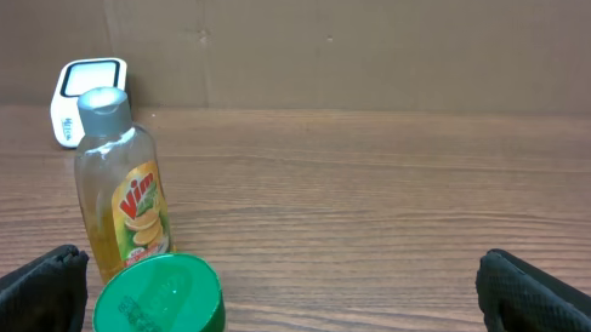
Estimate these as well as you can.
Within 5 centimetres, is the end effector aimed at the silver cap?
No

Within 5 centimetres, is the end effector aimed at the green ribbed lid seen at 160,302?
No

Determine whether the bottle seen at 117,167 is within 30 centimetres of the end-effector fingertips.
Yes

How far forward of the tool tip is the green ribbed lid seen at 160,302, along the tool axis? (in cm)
About 8 centimetres

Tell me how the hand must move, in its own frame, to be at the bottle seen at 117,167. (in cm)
Left 12 centimetres, down 6 centimetres and forward 15 centimetres

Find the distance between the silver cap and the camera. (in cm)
About 25 centimetres

